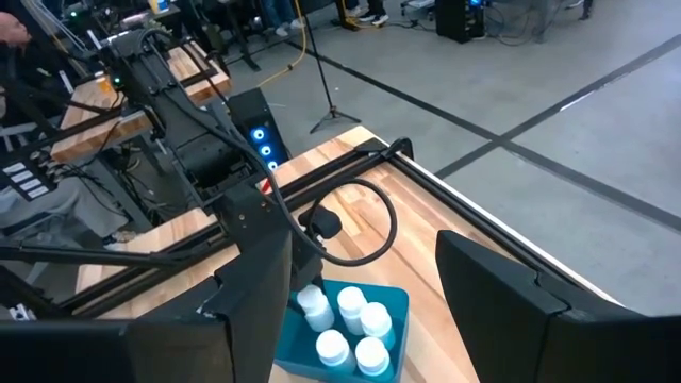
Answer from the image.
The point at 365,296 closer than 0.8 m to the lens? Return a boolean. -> true
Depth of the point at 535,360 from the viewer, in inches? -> 2.5 in
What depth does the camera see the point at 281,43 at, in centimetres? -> 491.3 cm
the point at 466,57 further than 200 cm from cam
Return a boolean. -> true
